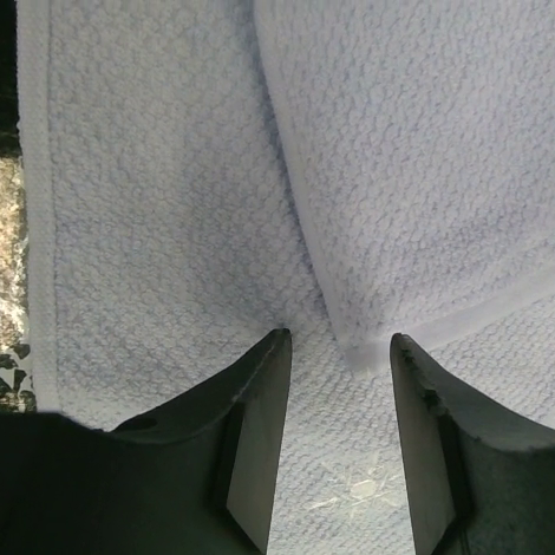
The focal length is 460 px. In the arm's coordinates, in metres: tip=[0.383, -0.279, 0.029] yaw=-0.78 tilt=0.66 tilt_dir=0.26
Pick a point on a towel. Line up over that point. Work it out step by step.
Towel: at (482, 150)
Going straight down, the gripper lands at: (323, 327)
Offset right in the picture ~ 0.060 m
Offset up in the picture ~ 0.061 m
Picture right, in the arm's axes = (cos(yaw), sin(yaw)) = (cos(-0.78), sin(-0.78)) = (0.711, -0.703)
Picture up, in the arm's axes = (-sin(yaw), cos(yaw)) = (0.703, 0.711)
Move = offset right * picture right + offset up * picture up = 0.060 * (0.711, -0.703) + 0.061 * (0.703, 0.711) = (0.086, 0.001) m
Target = tip + move = (0.383, -0.279) + (0.086, 0.001) = (0.469, -0.278) m
Distance to move = sqrt(0.086**2 + 0.001**2) = 0.086 m
Lined up before the move (within 0.02 m)? 0.086 >= 0.02, so no
